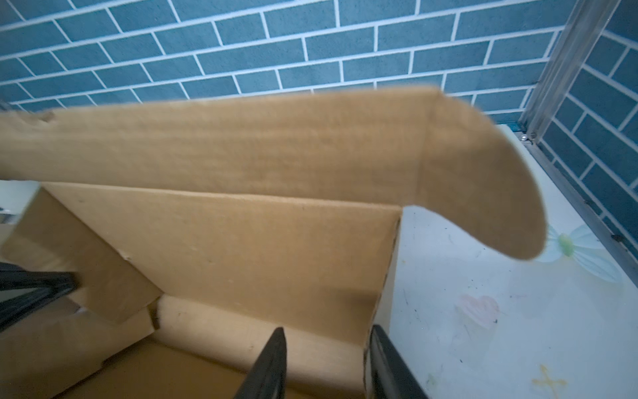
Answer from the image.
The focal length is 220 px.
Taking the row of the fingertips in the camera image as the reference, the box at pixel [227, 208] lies above it.
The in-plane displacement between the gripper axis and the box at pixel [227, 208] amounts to 5 cm to the left and 3 cm up.
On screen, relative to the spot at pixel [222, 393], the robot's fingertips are higher.
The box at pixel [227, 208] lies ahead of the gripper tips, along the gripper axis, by 5 cm.
